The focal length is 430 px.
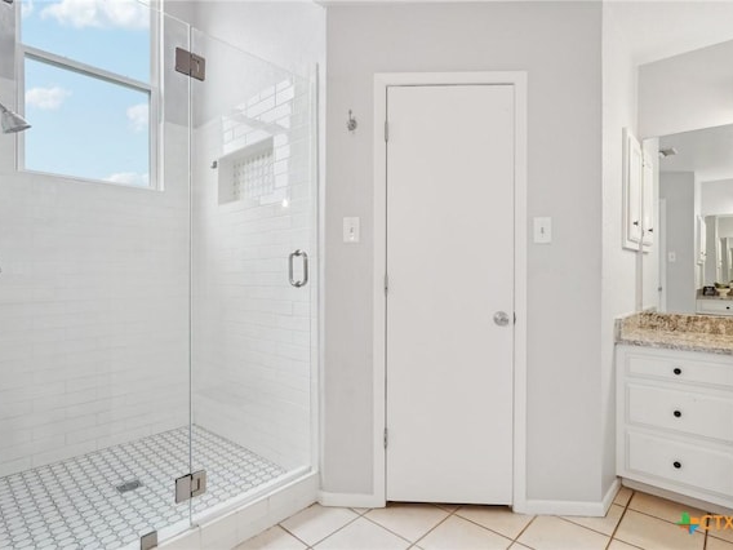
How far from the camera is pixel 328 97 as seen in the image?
2.06 m

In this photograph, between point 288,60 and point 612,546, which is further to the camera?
point 288,60

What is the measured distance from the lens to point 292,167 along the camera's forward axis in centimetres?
229

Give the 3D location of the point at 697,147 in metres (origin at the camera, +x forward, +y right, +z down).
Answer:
(2.38, 1.87, -0.72)

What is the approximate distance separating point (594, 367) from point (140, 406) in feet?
7.94

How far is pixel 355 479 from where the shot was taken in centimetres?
206

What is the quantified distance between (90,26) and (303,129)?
146cm

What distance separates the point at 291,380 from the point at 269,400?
209mm

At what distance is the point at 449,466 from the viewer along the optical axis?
6.62ft

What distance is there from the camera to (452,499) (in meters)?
2.02

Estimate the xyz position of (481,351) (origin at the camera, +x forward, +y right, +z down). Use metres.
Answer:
(2.00, 0.54, 0.36)

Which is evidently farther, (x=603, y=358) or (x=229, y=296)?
(x=229, y=296)

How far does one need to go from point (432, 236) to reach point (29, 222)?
196cm

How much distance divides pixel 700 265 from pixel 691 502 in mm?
1240

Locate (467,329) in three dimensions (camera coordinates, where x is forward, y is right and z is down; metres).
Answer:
(2.00, 0.48, 0.26)

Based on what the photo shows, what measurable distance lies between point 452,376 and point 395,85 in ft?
4.57

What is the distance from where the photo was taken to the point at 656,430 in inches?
81.3

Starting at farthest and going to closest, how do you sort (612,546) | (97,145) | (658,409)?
(97,145) > (658,409) > (612,546)

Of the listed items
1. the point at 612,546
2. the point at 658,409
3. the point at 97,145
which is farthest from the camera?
the point at 97,145

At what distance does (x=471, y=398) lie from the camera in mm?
2005

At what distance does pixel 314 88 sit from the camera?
2128mm

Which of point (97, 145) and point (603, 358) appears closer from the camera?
point (603, 358)

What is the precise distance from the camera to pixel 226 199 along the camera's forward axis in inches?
95.2
